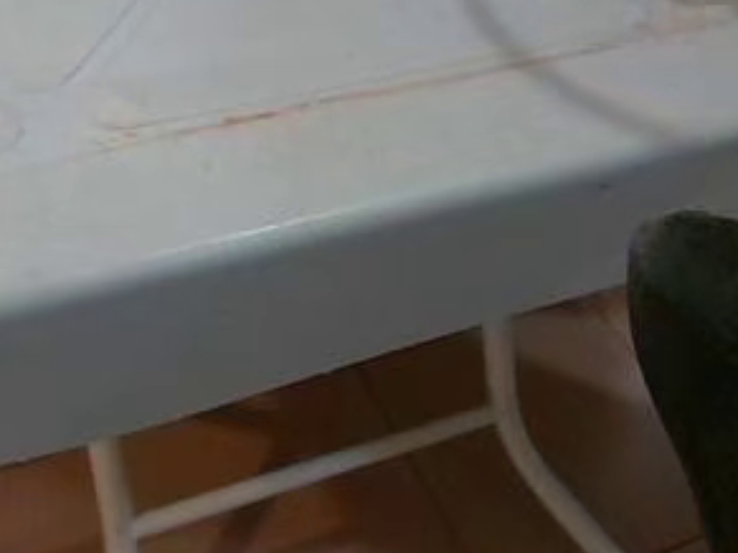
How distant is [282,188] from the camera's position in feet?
0.574

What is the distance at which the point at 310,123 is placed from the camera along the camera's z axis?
189 mm

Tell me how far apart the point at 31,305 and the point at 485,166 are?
82mm

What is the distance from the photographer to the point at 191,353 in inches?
6.97

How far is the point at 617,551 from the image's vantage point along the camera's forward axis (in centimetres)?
91.3

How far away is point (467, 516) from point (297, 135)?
815 millimetres

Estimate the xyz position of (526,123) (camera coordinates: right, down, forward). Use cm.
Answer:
(2.9, -2.9, 19.5)

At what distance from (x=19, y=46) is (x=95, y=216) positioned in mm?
55

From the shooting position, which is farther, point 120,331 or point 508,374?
point 508,374

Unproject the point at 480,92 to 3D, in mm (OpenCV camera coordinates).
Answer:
(22, -36, 201)

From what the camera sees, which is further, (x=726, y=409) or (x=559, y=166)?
(x=559, y=166)

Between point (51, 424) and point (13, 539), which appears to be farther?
point (13, 539)

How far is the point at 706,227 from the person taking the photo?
0.315ft

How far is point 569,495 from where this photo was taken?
36.00 inches

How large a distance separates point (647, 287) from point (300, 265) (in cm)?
8.3

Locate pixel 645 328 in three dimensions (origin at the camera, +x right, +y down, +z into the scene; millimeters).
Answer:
(26, 5, 103)

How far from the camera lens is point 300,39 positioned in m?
0.209

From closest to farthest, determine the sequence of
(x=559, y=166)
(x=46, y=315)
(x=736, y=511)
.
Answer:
(x=736, y=511)
(x=46, y=315)
(x=559, y=166)

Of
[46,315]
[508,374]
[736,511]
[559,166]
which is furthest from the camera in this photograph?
[508,374]

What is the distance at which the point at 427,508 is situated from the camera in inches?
37.82

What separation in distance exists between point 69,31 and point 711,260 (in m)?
0.151

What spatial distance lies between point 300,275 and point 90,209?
3.7 centimetres

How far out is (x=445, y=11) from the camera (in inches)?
8.68
